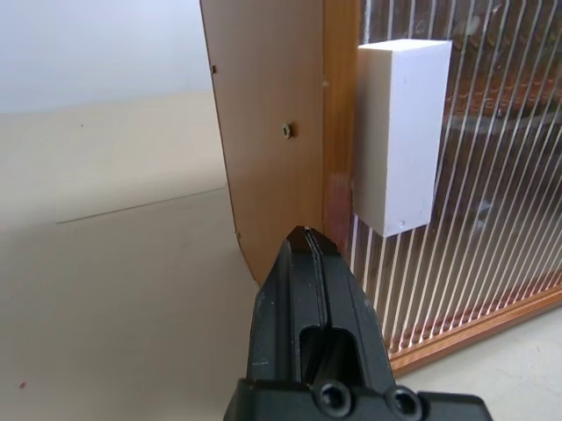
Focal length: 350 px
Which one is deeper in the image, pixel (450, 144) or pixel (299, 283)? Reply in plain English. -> The more distant is pixel (450, 144).
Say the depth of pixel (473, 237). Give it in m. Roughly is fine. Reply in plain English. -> Estimated at 0.16 metres.
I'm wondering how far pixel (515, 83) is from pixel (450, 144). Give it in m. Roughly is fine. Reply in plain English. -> Close to 0.03 metres.
